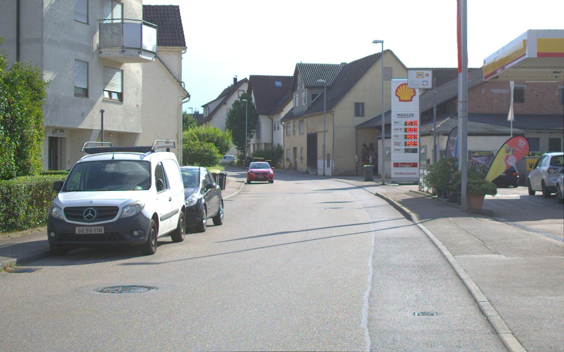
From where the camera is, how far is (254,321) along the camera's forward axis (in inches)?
386

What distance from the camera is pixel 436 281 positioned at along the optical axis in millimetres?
13005

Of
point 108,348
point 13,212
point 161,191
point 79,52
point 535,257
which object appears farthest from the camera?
point 79,52

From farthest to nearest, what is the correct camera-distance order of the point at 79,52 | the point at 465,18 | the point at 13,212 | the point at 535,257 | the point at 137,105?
the point at 137,105
the point at 79,52
the point at 465,18
the point at 13,212
the point at 535,257

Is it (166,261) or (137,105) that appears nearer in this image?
(166,261)

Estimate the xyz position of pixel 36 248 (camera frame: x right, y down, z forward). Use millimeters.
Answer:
(-4229, 1310, 17496)

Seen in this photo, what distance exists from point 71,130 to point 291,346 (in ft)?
104

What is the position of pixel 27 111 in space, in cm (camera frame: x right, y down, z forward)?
(-543, -130, 2167)

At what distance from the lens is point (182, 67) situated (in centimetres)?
5504

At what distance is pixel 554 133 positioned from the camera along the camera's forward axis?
69349mm

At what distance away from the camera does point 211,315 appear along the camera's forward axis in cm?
1019

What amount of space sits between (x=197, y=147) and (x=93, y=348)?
5807 centimetres

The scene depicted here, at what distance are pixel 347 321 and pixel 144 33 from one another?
31103mm

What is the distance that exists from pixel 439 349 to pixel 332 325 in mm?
1477

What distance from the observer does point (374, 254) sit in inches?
661

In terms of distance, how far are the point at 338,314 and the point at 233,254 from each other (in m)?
6.99

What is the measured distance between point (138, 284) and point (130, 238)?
365 cm

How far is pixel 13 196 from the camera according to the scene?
763 inches

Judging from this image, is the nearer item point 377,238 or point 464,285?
point 464,285

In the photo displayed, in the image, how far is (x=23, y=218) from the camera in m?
20.1

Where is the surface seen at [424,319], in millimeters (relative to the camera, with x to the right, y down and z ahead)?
(1422, 1441, 9917)

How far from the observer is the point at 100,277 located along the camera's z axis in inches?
541

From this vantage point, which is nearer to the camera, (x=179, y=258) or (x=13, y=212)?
(x=179, y=258)
